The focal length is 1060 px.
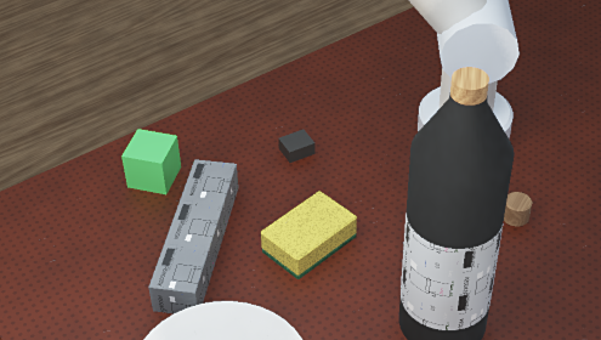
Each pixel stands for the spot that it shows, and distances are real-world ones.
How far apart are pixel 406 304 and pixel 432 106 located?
1.055 ft

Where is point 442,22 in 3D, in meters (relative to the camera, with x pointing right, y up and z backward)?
(0.152, 0.158, -1.147)

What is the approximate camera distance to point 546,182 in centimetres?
122.4

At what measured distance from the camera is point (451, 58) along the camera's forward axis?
1161 mm

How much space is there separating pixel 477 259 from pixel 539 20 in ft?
1.961

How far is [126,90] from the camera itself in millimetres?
2516

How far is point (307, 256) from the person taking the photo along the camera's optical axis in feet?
3.647

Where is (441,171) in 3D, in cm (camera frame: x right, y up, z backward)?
(11.8, -0.2, -89.1)

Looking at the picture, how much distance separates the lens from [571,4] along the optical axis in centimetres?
148.1

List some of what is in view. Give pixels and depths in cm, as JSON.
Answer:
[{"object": "block", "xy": [296, 146], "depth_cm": 125.3}, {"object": "box", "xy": [194, 237], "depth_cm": 111.8}, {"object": "sponge", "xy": [308, 234], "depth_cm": 112.5}, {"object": "bottle", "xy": [454, 219], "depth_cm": 91.7}]

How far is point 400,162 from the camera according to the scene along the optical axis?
1.255 m

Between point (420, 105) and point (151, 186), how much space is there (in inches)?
13.25

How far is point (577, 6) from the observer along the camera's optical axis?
58.14 inches

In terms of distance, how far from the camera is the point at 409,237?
0.973 meters
